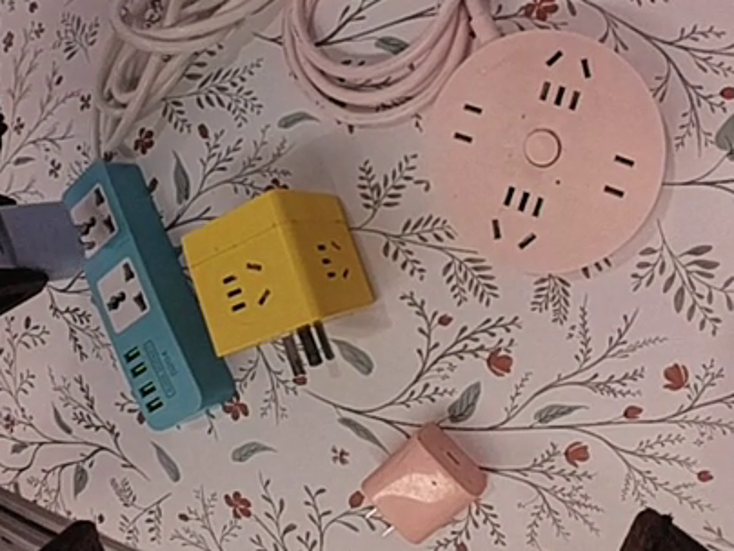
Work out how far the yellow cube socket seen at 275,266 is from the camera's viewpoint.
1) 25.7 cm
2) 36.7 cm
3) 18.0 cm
1
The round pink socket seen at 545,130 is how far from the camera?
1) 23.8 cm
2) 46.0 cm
1
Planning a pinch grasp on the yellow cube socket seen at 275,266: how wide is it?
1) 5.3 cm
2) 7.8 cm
2
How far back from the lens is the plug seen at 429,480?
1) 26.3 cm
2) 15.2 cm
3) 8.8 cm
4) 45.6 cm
1
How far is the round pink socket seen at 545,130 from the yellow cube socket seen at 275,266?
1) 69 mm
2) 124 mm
2
